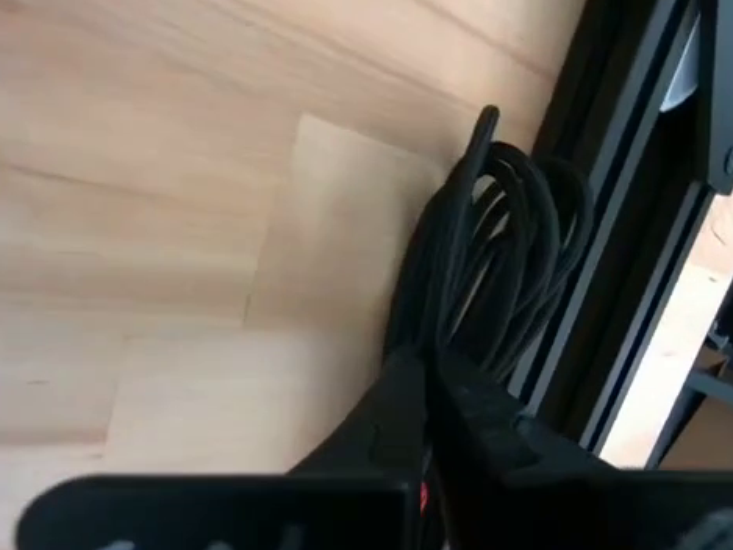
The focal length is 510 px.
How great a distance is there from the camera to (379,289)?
0.129 metres

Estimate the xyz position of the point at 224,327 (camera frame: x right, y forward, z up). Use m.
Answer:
(-0.030, 0.109, -0.011)

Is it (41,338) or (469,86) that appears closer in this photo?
(41,338)

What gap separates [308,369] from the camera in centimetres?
12.5

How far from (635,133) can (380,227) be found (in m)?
0.076

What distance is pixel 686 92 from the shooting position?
141 mm

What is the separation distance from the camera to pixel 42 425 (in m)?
0.095

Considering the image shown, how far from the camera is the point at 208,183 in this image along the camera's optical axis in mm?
97

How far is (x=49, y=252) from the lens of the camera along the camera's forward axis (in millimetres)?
86

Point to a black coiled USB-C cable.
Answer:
(485, 263)

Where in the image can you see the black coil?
(421, 347)

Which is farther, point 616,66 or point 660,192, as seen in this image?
point 660,192

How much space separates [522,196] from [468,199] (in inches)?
0.53

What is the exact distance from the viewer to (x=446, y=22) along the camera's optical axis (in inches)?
4.51

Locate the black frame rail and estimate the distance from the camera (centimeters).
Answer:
(633, 230), 16.3 centimeters

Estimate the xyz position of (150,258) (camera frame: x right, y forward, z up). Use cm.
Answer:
(-4.0, 9.6, 0.3)

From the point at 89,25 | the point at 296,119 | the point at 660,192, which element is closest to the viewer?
the point at 89,25

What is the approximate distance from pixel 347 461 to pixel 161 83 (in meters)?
0.070

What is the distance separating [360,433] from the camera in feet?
0.221

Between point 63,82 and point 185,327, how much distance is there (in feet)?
0.159
